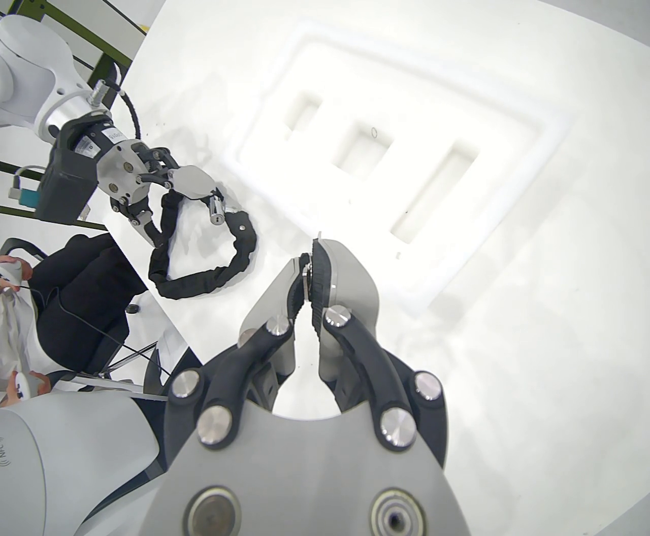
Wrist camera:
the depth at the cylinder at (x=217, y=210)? 32.2 centimetres.
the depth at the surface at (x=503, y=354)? 21.6 centimetres.
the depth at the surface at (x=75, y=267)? 66.4 centimetres.
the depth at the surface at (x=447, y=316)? 23.9 centimetres.
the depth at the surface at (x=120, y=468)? 34.4 centimetres.
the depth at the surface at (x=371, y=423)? 6.0 centimetres.
